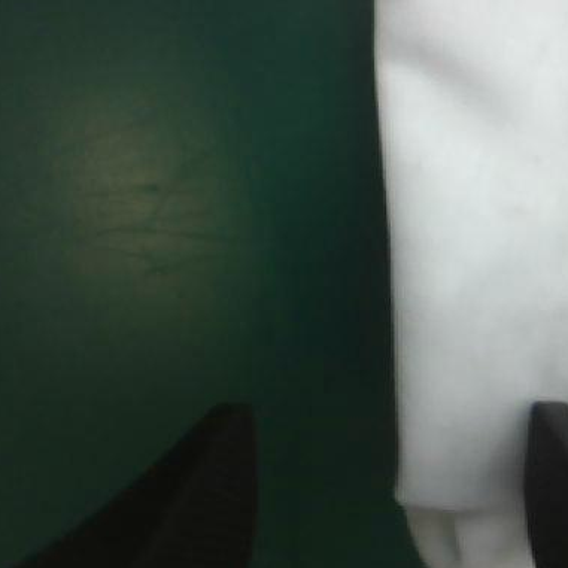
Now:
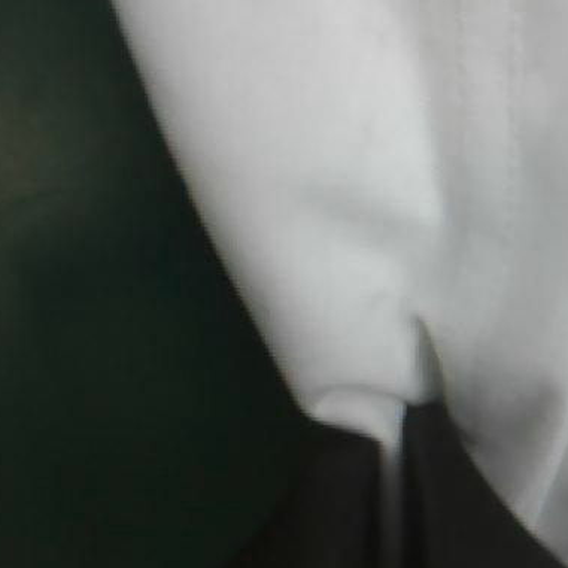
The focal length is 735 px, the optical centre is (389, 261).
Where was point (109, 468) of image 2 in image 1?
[317, 318]
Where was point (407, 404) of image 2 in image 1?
moved
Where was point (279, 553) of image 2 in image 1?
on the gripper
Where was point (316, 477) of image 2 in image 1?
on the gripper
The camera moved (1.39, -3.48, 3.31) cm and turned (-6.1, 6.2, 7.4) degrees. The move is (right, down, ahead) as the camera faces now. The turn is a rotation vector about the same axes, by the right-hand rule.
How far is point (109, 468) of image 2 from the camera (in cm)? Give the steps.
Match in image 1: (317, 318)
Lens distortion: small
With the camera's turn undone = (317, 318) rotated by (6.1, -6.2, -7.4) degrees = (239, 254)
Shift in y = 254 - 468 = -214 px
Pixels from centre = 254 - 261 = -7 px
Depth = (focal length × move down - pixels from centre × move ahead) / shift = (735 × (-3.48) - (-7) × 3.31) / (-214) = (-2557.8 - (-23.17)) / (-214) = -2534.63 / (-214) = 11.8 cm
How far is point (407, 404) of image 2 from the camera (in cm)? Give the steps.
Match in image 1: it moved, so can't triangulate
Depth ≈ 11.4 cm
